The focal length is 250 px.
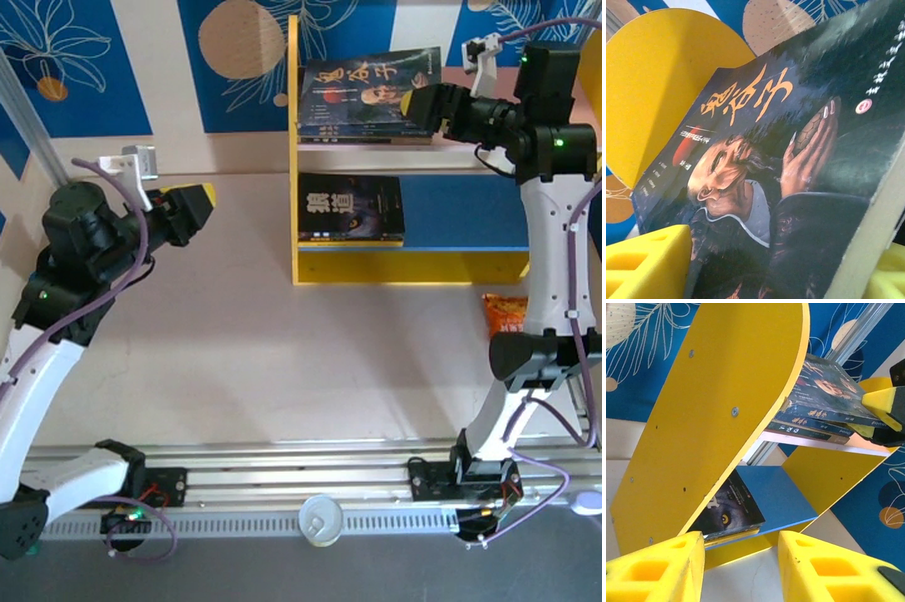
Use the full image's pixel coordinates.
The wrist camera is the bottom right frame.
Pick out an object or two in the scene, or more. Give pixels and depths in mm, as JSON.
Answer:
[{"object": "shelf", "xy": [712, 427], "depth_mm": 288}]

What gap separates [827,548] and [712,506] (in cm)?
39.2

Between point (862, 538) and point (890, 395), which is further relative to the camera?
point (862, 538)

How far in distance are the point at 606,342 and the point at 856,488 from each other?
0.761m

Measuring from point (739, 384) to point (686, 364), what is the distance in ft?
0.381

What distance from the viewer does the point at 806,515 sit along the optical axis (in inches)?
27.36

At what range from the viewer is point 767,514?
1.950 feet

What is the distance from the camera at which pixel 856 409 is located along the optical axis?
0.321 metres

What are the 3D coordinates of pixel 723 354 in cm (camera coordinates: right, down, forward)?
(-3.7, -11.4, 28.2)

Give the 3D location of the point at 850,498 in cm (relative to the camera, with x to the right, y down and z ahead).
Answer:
(30.0, 14.5, 80.0)

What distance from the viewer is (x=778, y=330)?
0.757ft

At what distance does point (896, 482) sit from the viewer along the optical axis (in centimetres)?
72.2

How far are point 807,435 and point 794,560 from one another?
10.26 inches

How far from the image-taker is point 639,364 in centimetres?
49.5

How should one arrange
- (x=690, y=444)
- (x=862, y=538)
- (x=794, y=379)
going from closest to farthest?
1. (x=794, y=379)
2. (x=690, y=444)
3. (x=862, y=538)

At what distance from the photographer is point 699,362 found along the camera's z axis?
31.3 centimetres

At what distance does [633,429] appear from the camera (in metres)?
0.603

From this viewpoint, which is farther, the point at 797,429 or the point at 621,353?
the point at 621,353
